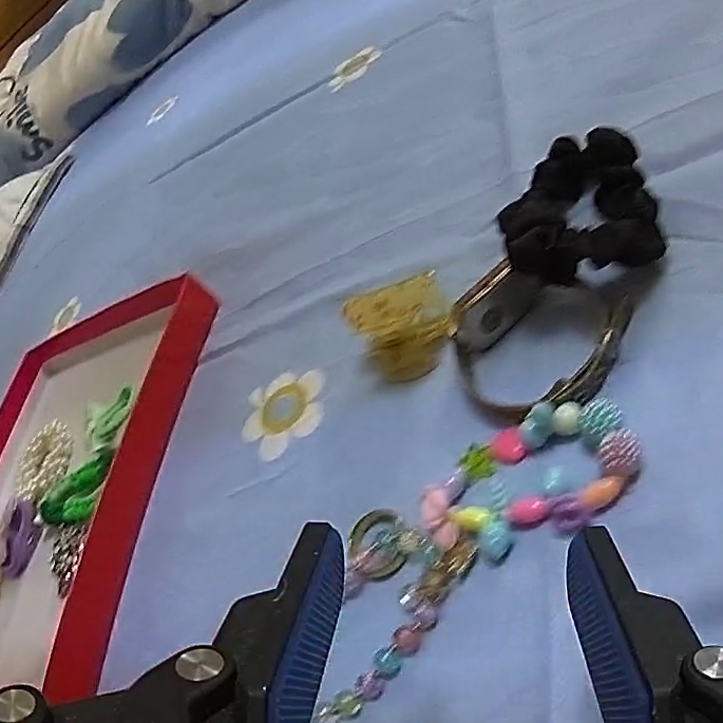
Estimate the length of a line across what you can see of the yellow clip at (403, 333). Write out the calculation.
Actual size ≈ 3.8 cm
Edge pixels: (387, 285), (419, 377)
Size in pixels = √((419 − 387)² + (377 − 285)²) = 97 px
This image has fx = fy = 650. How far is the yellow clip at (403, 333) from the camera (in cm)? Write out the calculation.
Distance from the camera = focal length × actual size / size in pixels = 650 × 3.8 / 97 = 25.5 cm
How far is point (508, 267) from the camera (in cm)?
23.4
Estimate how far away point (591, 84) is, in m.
0.298
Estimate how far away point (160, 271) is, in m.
0.433
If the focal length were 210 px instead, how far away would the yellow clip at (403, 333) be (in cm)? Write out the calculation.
Distance from the camera = focal length × actual size / size in pixels = 210 × 3.8 / 97 = 8.2 cm
